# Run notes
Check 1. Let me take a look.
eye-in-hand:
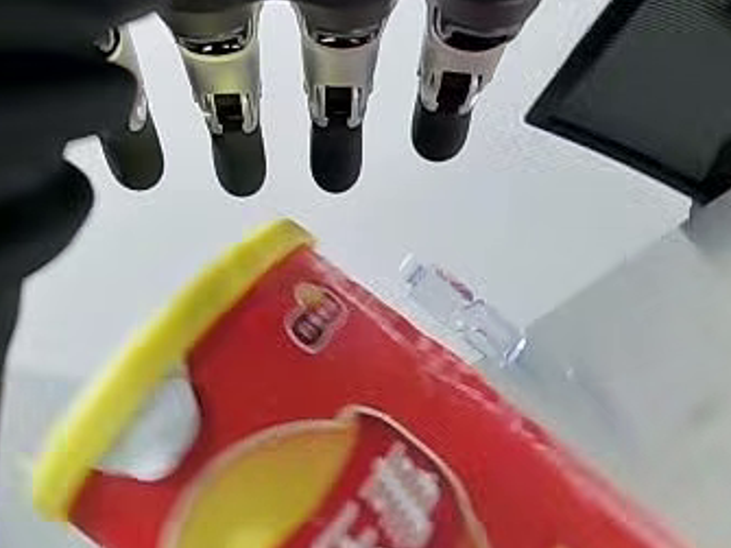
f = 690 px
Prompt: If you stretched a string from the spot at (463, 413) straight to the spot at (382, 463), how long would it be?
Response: 1.5 centimetres

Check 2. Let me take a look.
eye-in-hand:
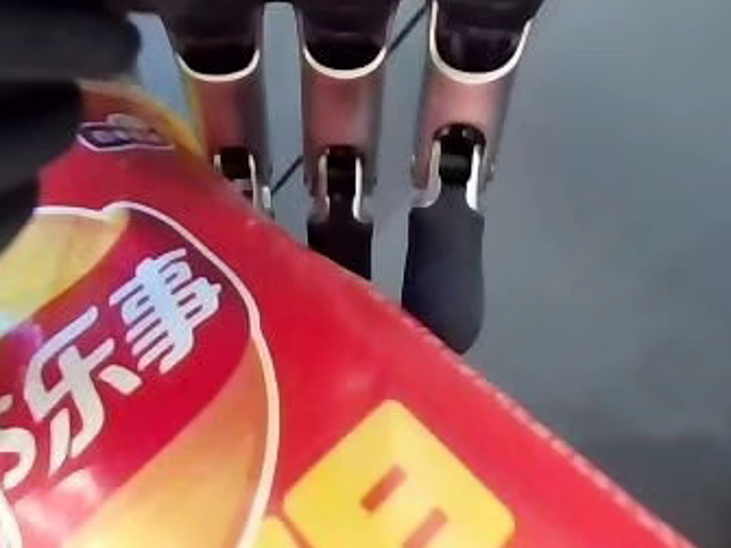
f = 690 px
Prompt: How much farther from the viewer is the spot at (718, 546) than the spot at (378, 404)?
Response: 18.3 centimetres

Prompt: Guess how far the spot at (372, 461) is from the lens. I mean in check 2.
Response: 7.3 centimetres

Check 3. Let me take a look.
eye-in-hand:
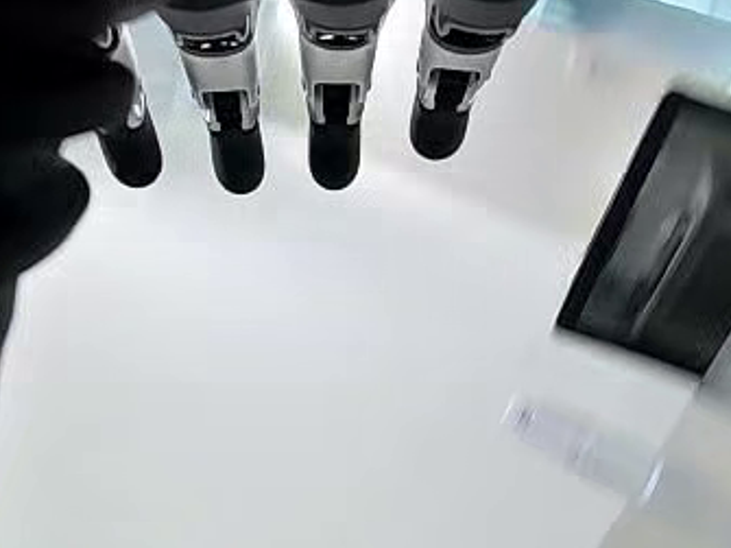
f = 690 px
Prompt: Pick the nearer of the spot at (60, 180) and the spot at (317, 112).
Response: The spot at (60, 180)

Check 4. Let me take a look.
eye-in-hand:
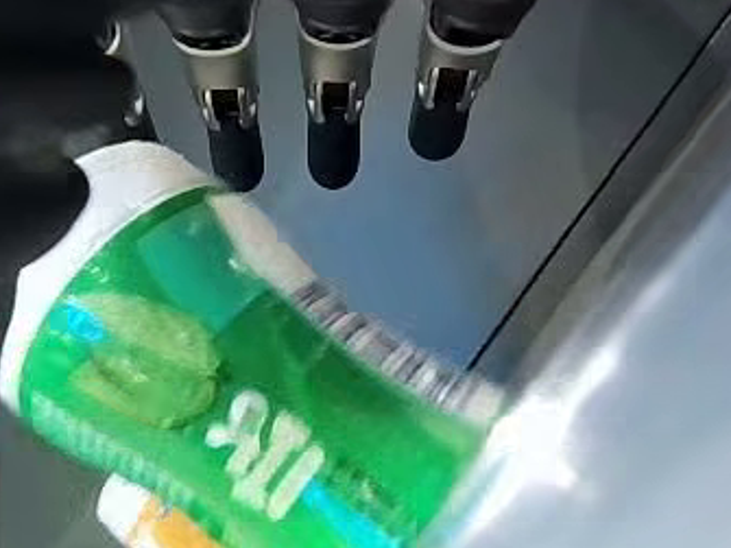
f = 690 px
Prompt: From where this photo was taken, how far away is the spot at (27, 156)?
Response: 5.8 centimetres

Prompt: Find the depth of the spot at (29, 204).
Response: 6.0 centimetres

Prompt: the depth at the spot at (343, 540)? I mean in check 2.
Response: 6.9 centimetres

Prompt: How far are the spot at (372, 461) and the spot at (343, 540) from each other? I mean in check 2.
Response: 0.8 centimetres

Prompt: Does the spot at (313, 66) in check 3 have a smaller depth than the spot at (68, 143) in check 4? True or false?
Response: False

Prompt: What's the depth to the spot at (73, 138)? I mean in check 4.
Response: 6.2 centimetres

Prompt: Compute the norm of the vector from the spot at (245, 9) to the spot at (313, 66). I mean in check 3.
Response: 2.7 centimetres

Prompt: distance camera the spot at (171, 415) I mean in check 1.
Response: 10.8 centimetres

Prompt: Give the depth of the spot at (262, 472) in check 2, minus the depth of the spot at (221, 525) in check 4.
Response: -3.3 centimetres

